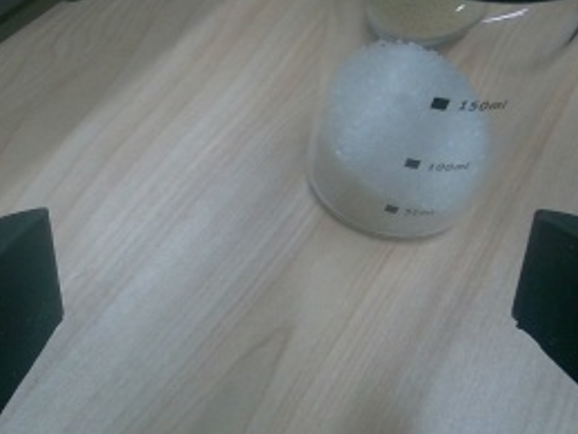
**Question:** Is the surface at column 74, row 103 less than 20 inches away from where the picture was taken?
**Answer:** yes

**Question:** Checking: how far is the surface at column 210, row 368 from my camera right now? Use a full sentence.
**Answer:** The surface at column 210, row 368 sits 5.8 inches from the camera.

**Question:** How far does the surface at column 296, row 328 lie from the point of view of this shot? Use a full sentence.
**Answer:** From where the picture was taken, the surface at column 296, row 328 is about 6.2 inches away.

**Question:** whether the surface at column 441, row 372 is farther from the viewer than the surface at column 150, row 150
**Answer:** no

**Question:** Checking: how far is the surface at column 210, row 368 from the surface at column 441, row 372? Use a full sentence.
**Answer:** From the surface at column 210, row 368 to the surface at column 441, row 372 it is 2.8 inches.

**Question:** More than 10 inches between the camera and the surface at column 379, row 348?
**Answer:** no

